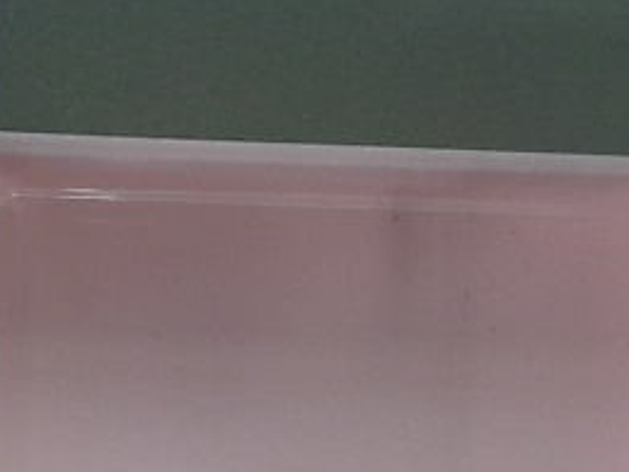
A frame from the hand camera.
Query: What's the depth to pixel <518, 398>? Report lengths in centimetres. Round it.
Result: Close to 34 centimetres.
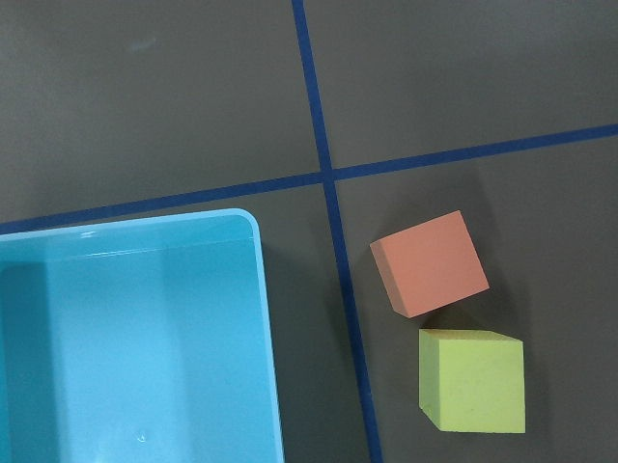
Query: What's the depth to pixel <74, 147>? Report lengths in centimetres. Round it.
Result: Close to 39 centimetres.
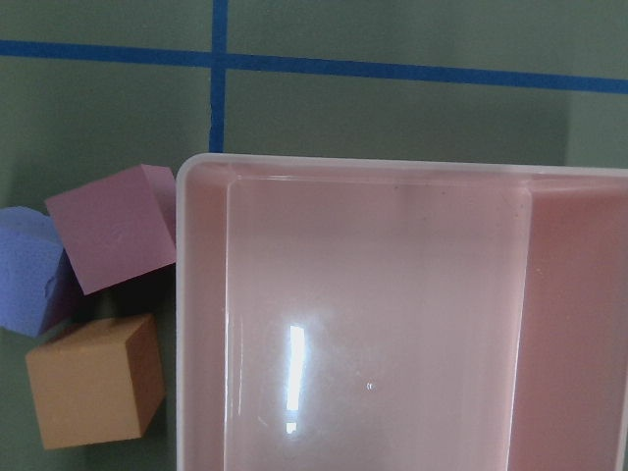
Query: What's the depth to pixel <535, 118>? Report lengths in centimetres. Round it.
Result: Close to 32 centimetres.
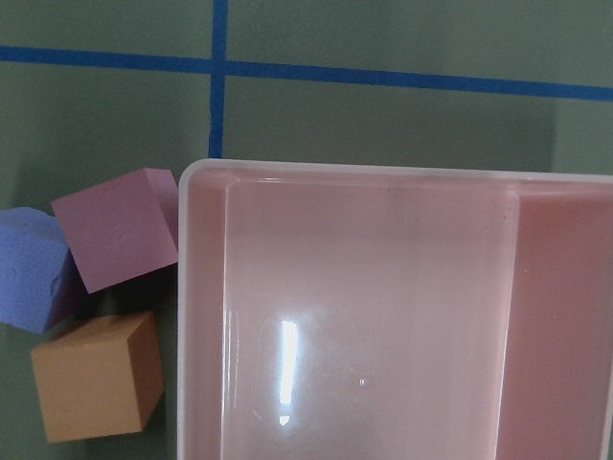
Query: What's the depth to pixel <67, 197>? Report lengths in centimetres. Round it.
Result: Close to 26 centimetres.
